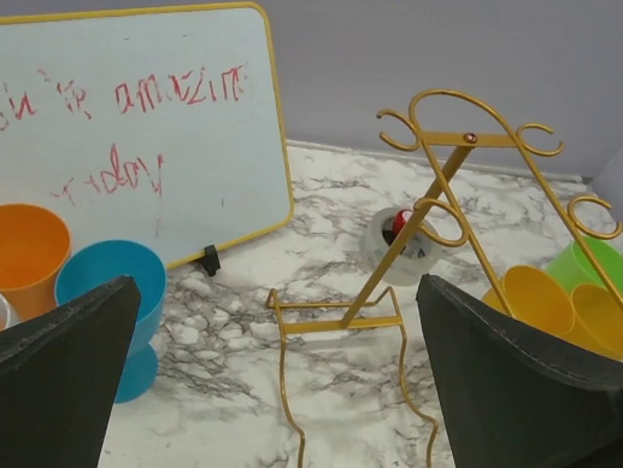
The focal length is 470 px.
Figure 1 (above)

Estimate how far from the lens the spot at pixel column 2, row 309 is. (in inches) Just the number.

12.6

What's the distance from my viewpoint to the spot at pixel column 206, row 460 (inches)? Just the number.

18.0

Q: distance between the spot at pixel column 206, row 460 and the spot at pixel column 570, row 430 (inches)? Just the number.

17.9

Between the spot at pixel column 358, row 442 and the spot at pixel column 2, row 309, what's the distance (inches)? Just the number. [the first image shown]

14.6

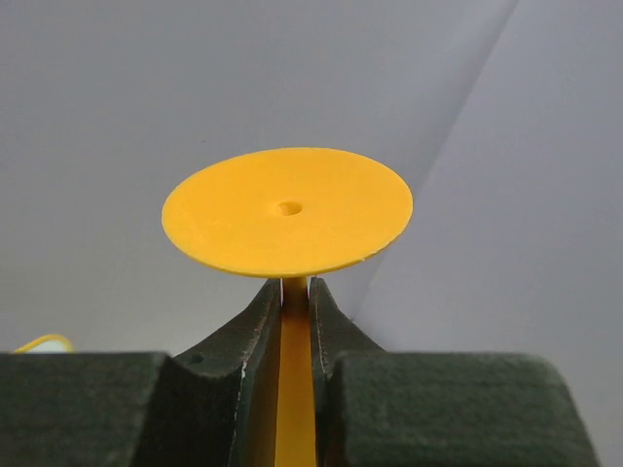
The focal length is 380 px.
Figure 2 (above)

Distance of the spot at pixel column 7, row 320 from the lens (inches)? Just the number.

18.6

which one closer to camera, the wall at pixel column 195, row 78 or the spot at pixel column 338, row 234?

spot at pixel column 338, row 234

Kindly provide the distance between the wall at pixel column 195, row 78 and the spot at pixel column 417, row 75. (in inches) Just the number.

17.0

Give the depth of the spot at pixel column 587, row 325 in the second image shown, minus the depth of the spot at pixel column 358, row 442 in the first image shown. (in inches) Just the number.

8.7

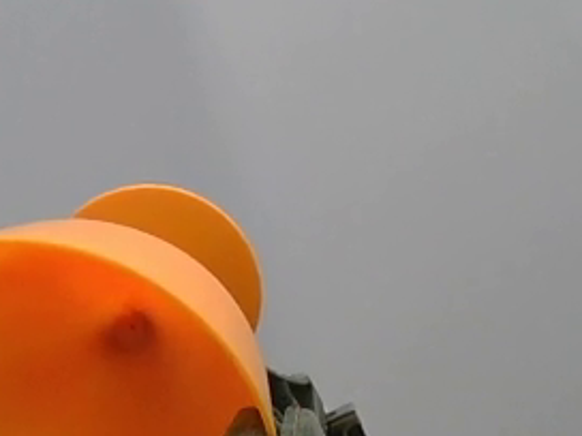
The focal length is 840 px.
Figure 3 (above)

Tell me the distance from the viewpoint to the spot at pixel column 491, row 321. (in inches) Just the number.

27.0

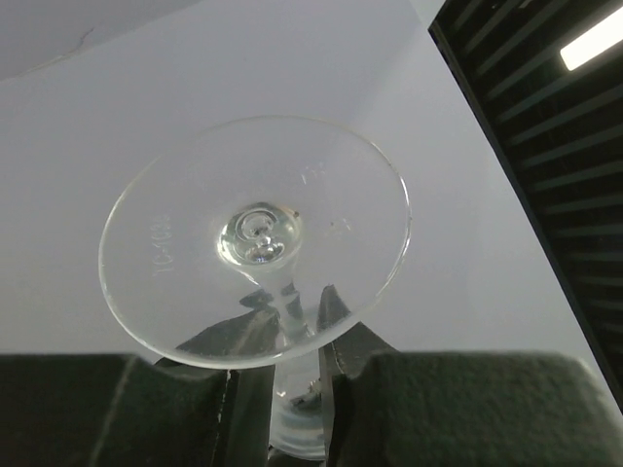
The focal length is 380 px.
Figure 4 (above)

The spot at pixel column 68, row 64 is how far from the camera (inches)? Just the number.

24.5

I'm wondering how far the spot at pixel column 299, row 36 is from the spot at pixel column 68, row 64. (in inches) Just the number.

15.2

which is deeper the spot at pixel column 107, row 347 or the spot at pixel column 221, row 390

spot at pixel column 107, row 347

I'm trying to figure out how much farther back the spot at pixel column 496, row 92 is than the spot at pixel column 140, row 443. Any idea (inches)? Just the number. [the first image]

13.4

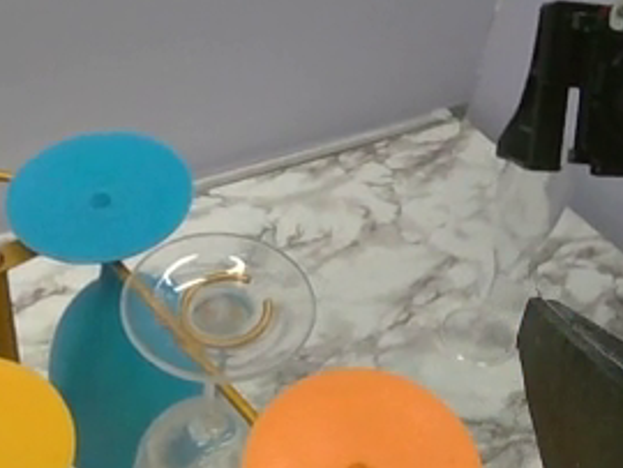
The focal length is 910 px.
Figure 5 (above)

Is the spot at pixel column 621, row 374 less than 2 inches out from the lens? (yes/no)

no

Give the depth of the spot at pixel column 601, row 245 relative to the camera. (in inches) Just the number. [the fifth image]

37.0

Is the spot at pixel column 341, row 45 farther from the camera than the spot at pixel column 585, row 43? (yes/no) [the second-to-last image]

no

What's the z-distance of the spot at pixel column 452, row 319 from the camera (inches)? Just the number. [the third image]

27.3

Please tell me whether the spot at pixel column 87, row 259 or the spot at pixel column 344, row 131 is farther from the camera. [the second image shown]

spot at pixel column 344, row 131

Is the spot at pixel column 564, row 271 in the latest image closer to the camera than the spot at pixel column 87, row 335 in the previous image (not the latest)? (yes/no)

no

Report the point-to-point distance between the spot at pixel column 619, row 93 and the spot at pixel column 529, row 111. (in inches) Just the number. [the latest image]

2.7

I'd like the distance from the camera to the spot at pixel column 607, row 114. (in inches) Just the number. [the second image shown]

26.8

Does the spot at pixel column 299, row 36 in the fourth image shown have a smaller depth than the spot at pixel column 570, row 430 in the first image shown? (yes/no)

no

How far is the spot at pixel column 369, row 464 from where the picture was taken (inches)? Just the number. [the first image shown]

19.7

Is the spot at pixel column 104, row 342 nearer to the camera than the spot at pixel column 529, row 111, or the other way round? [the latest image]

spot at pixel column 104, row 342

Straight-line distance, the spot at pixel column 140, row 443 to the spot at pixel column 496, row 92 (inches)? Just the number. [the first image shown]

28.7

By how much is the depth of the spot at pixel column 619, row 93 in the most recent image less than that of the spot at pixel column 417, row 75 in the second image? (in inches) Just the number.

7.4

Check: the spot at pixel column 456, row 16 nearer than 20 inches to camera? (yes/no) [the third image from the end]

no

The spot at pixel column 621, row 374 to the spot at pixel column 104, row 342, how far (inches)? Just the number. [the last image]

12.7

